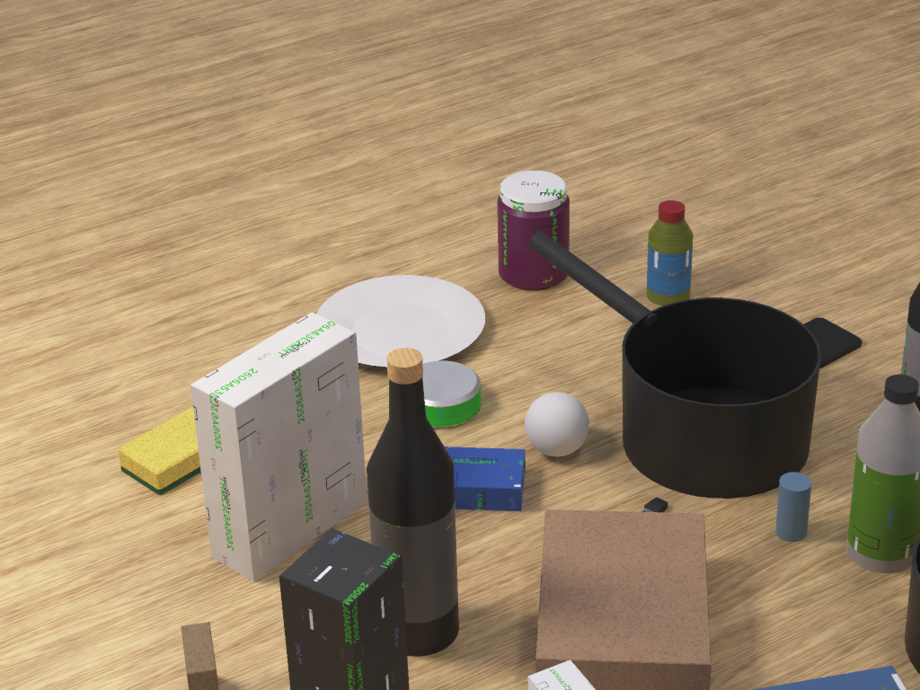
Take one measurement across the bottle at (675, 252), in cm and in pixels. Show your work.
True span ~ 5.0 cm
Edges: (648, 252), (692, 253)
Apparent span = sqrt((692 - 648)**2 + (253 - 252)**2) = 44 px
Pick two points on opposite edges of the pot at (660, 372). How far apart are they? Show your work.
True span ~ 18.9 cm
Edges: (631, 463), (685, 300)
Apparent span = sqrt((685 - 631)**2 + (463 - 300)**2) = 172 px
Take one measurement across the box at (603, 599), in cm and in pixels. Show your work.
True span ~ 14.9 cm
Edges: (540, 598), (707, 603)
Apparent span = sqrt((707 - 540)**2 + (603 - 598)**2) = 167 px
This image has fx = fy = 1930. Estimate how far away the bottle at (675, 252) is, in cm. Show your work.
Depth = focal length * true span / apparent span = 1930 * 5.0 / 44 = 219.3 cm
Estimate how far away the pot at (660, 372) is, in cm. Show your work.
Depth = focal length * true span / apparent span = 1930 * 18.9 / 172 = 212.1 cm
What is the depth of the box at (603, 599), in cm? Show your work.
Depth = focal length * true span / apparent span = 1930 * 14.9 / 167 = 172.2 cm
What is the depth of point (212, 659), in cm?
166.3
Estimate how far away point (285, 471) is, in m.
1.825
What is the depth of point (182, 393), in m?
2.117
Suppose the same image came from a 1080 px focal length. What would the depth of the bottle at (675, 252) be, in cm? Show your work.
Depth = focal length * true span / apparent span = 1080 * 5.0 / 44 = 122.7 cm
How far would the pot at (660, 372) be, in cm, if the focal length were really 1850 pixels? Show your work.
Depth = focal length * true span / apparent span = 1850 * 18.9 / 172 = 203.3 cm
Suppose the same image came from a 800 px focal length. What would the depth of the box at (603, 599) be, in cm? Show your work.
Depth = focal length * true span / apparent span = 800 * 14.9 / 167 = 71.4 cm
